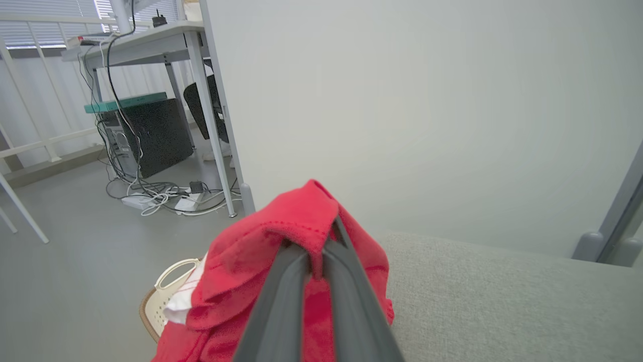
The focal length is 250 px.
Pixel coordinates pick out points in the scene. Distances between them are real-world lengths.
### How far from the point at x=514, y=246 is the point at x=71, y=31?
335.1 cm

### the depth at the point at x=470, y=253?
33.0 cm

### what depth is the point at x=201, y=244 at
104.4 cm

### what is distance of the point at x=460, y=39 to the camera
47.4 cm

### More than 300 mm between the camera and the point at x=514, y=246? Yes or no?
Yes

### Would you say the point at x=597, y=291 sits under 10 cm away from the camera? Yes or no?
No

